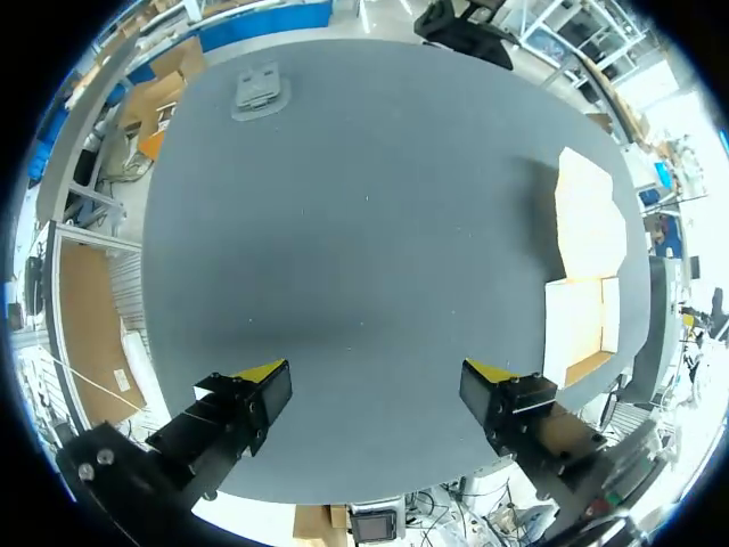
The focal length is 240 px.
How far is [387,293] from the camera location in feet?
0.779

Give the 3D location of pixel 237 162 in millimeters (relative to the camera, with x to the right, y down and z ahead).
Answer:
(-158, -137, 217)

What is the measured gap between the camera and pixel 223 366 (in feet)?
0.681

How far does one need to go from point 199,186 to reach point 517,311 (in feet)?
1.361

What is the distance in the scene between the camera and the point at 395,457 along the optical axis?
232 mm

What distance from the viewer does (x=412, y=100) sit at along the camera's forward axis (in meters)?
0.253

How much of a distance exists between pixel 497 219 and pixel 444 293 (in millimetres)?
119

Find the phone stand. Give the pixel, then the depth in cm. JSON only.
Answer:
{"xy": [256, 92], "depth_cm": 20.1}

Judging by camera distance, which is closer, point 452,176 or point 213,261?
point 213,261

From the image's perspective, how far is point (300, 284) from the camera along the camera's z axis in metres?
0.225

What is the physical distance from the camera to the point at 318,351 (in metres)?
0.225

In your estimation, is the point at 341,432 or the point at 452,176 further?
the point at 452,176

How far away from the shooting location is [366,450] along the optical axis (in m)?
0.227

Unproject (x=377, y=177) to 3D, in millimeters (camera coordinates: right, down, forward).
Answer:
(3, -113, 241)

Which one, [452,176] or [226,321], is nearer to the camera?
[226,321]

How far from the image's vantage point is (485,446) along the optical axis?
252 millimetres

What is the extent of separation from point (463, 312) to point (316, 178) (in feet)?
0.702

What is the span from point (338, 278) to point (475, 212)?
0.174 metres
